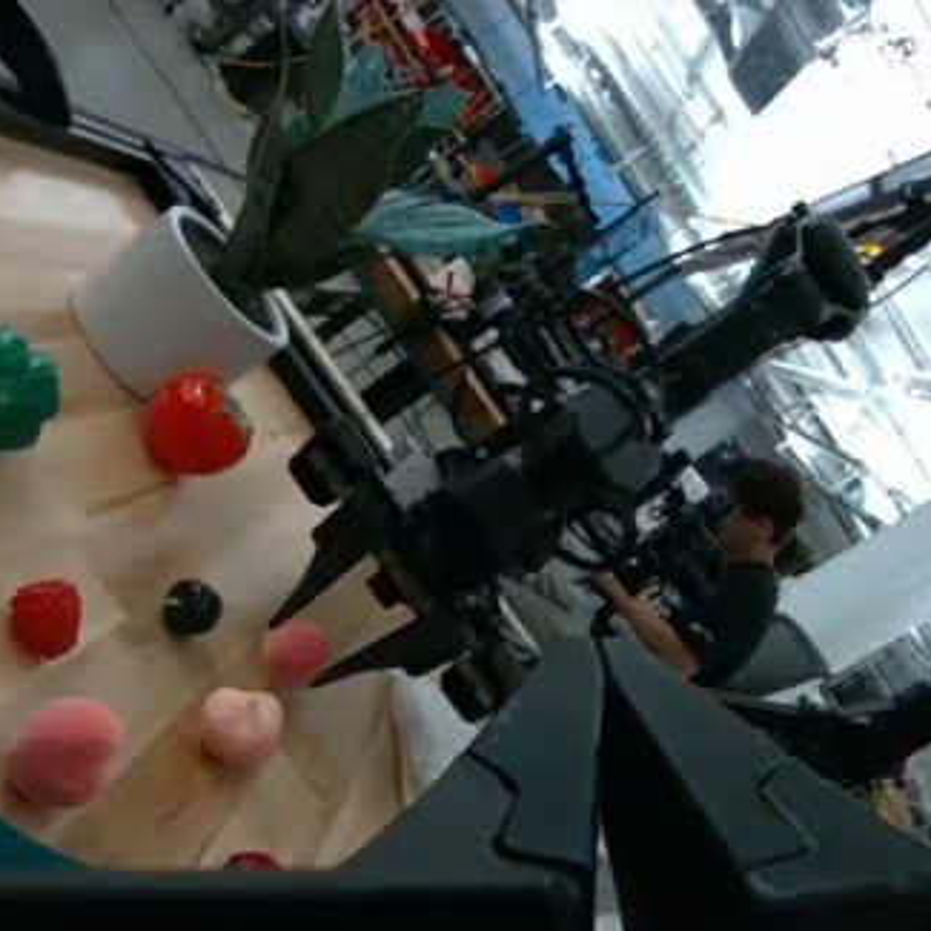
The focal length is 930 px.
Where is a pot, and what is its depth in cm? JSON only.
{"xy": [167, 325], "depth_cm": 49.4}
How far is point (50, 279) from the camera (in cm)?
49.9
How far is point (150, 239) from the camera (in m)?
0.499
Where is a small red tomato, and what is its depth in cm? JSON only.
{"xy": [47, 603], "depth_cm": 32.2}
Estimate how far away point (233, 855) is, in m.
0.356
